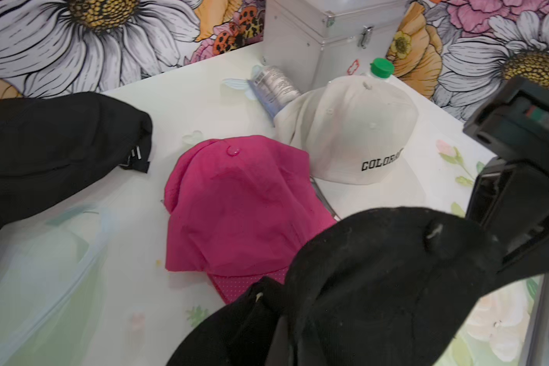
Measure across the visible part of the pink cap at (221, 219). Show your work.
Real span ≈ 17.7 cm
Opposite edges: (167, 241), (311, 185)
Span in the image = √((311 - 167)² + (241 - 185)²) = 155 px
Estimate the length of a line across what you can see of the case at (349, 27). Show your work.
Real span ≈ 28.8 cm
Opposite edges: (264, 34), (399, 23)
Span in the image = √((399 - 264)² + (34 - 23)²) = 135 px
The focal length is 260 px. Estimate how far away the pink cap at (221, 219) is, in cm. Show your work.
Depth = focal length × real span / span in the image = 260 × 17.7 / 155 = 29.7 cm
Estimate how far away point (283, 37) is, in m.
0.504
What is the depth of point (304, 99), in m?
0.447
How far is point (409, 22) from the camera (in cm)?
65.5
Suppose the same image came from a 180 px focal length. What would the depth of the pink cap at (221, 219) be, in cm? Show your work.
Depth = focal length × real span / span in the image = 180 × 17.7 / 155 = 20.6 cm
